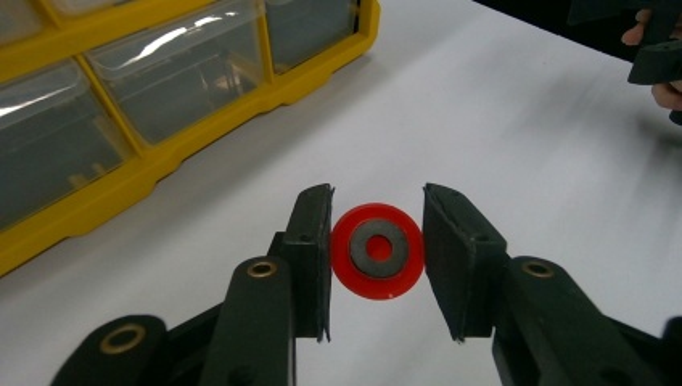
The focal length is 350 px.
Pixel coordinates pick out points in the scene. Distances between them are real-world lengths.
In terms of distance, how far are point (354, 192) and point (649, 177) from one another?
0.25m

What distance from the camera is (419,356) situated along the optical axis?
0.20m

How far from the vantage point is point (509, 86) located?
0.36 meters

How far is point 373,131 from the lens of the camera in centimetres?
31.0

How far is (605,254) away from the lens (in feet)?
0.81

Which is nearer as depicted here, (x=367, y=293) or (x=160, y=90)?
(x=367, y=293)

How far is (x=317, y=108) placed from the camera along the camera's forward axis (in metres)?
0.32

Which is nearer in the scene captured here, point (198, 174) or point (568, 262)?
point (568, 262)

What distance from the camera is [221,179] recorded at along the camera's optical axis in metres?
0.27

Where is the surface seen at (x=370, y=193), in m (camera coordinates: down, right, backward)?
(0.000, 0.023, -0.269)

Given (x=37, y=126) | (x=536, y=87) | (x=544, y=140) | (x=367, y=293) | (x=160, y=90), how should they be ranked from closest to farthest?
(x=367, y=293), (x=37, y=126), (x=160, y=90), (x=544, y=140), (x=536, y=87)

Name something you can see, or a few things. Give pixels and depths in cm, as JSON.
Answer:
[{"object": "small red disc", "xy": [377, 250], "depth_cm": 9.0}]

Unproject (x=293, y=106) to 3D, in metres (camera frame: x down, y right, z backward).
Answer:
(-0.080, -0.044, -0.323)

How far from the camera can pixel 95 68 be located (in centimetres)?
18.7

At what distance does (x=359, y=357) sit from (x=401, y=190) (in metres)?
0.13

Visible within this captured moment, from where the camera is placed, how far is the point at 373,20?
0.34m

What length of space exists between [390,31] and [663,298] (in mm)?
353

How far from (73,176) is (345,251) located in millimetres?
218
